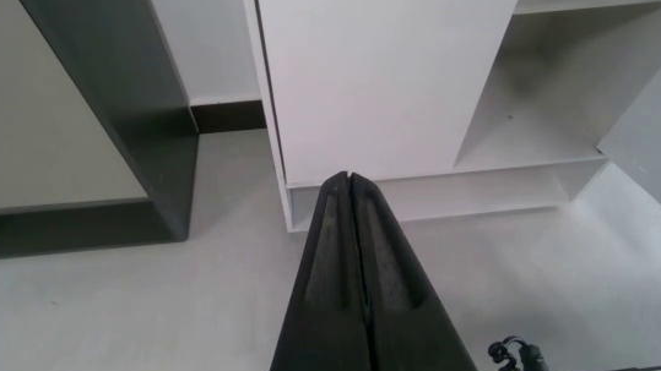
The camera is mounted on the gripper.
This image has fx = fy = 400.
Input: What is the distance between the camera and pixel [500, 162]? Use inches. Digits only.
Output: 22.9
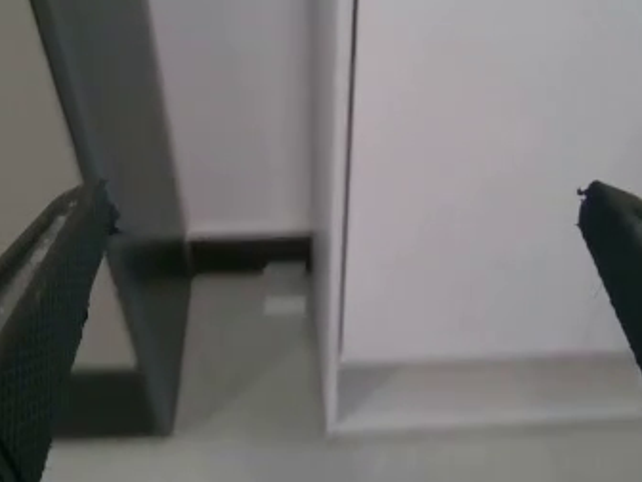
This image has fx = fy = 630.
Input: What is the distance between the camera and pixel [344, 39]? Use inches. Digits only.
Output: 15.7
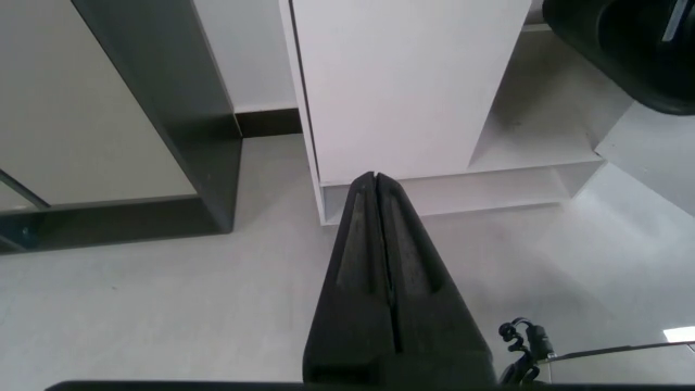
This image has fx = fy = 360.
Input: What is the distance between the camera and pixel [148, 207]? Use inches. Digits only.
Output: 26.1
